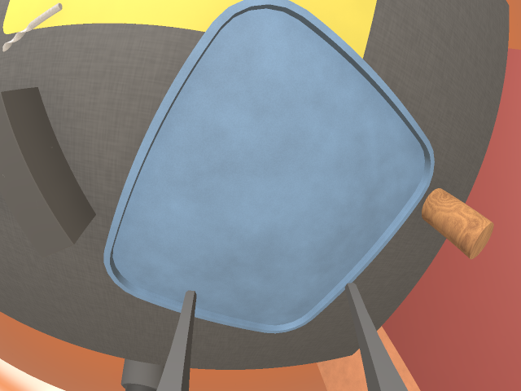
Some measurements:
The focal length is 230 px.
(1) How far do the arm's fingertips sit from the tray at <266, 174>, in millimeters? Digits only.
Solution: 83
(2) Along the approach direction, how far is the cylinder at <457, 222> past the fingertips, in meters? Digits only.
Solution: 0.048
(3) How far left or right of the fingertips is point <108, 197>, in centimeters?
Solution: left: 12.3
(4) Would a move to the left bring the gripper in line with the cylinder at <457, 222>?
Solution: no
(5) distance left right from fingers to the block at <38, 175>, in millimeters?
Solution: left: 149
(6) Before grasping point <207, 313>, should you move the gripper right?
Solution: no
